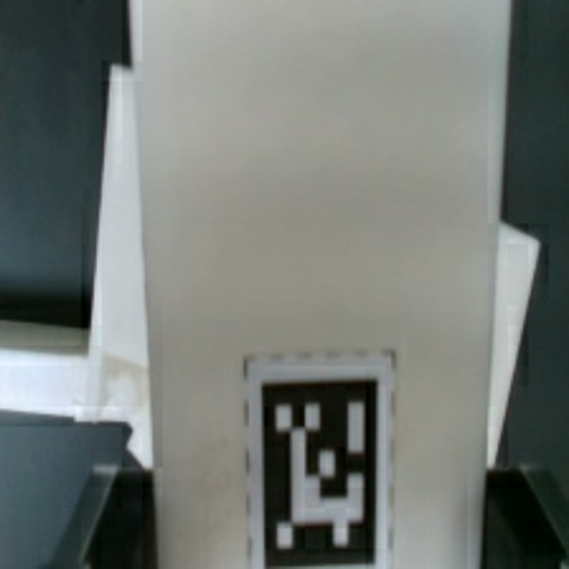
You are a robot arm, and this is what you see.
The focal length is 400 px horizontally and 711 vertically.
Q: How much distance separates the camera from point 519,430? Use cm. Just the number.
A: 26.4
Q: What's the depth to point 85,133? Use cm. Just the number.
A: 23.8
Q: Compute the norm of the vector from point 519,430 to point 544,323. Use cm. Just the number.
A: 4.2
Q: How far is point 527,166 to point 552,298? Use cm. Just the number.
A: 5.1
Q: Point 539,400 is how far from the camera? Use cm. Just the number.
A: 26.1
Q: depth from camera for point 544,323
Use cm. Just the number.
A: 25.5
